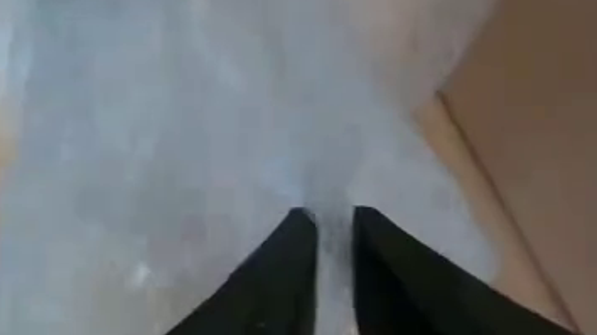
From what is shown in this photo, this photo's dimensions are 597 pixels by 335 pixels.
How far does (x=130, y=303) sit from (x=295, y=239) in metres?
0.120

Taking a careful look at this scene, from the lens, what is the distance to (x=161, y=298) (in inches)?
7.46

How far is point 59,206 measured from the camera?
19.7 cm

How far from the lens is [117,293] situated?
0.618 feet

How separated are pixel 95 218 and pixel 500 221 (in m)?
0.186

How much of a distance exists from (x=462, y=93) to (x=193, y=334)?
0.828 ft

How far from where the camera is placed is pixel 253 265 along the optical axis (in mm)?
78

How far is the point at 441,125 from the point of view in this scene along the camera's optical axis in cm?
29.1

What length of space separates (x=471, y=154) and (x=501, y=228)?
4.1 centimetres

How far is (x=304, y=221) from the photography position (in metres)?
0.098

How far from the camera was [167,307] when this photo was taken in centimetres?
18.9

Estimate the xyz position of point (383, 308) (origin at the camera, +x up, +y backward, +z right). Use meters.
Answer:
(-0.022, -0.085, 0.013)

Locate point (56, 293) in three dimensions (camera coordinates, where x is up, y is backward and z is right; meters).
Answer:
(-0.043, -0.187, -0.083)

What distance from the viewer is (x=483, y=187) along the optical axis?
0.278 meters

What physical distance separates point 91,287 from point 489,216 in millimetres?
183

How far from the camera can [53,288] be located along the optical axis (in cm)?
18.8

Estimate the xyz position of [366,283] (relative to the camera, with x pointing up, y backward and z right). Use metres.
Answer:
(-0.020, -0.094, 0.011)
